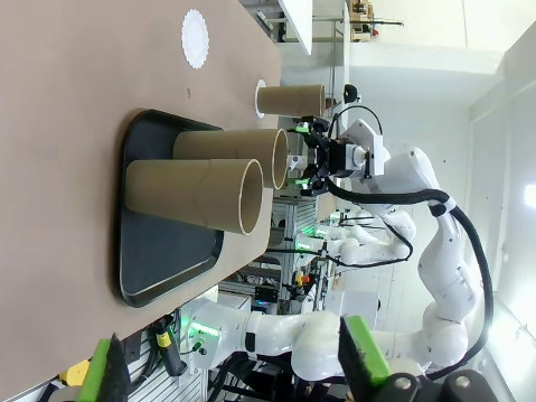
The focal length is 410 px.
### How broad is the cup seen at (216, 194) (cm)? Format: JSON
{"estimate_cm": 7.1}

### Longest side of the cup seen at (216, 194) — how long (cm)? Format: JSON
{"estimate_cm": 16.8}

